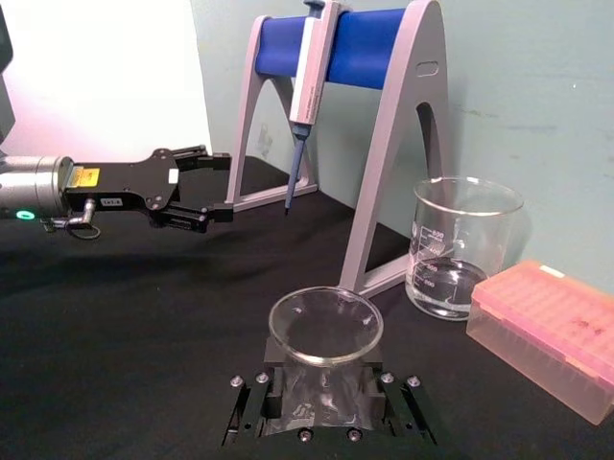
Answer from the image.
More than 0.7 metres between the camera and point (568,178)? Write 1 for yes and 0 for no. 0
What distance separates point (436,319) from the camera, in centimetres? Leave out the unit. 36.3
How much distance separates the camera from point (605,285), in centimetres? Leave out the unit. 32.2
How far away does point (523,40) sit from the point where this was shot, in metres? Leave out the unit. 0.325
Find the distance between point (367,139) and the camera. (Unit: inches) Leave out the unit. 20.9
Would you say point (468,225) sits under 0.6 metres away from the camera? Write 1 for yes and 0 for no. 1
